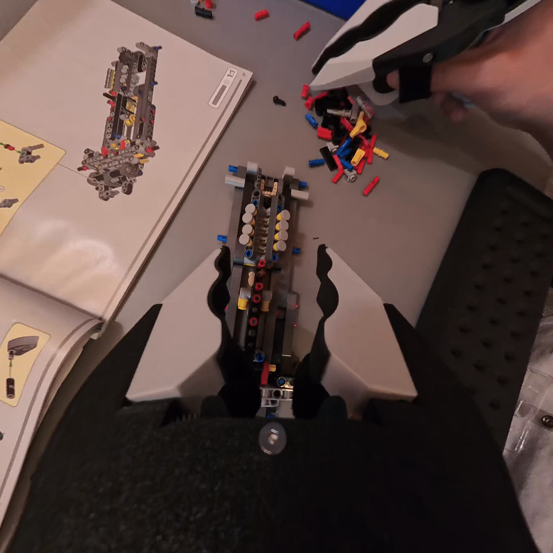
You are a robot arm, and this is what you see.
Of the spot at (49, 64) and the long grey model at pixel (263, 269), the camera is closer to the long grey model at pixel (263, 269).
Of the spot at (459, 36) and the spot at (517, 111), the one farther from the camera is the spot at (517, 111).
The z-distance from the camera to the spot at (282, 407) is 7.3 inches.
